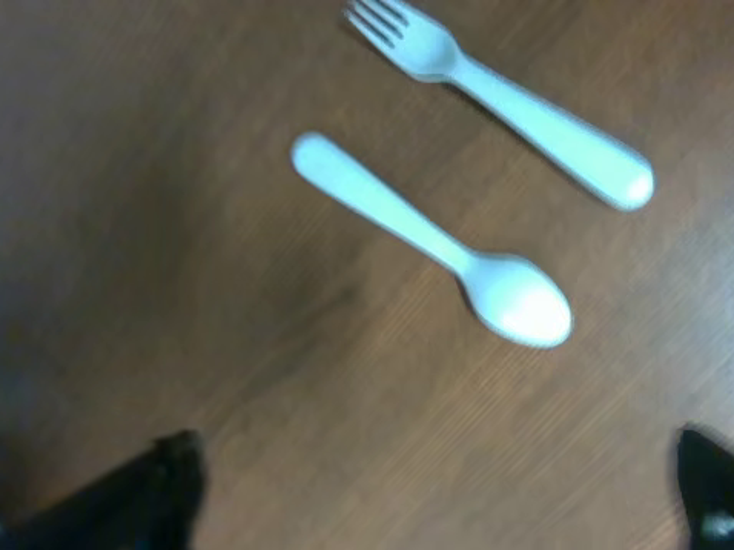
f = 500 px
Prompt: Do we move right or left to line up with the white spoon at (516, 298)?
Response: Looks like right.

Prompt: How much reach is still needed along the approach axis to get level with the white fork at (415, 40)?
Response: Roughly 7 in.

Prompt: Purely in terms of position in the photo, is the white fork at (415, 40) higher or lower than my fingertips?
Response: In the photo, the white fork at (415, 40) appears higher than the fingertips.

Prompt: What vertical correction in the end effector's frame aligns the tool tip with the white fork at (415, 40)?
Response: It's 3 in up.

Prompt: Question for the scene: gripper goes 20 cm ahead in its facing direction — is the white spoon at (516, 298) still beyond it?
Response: no

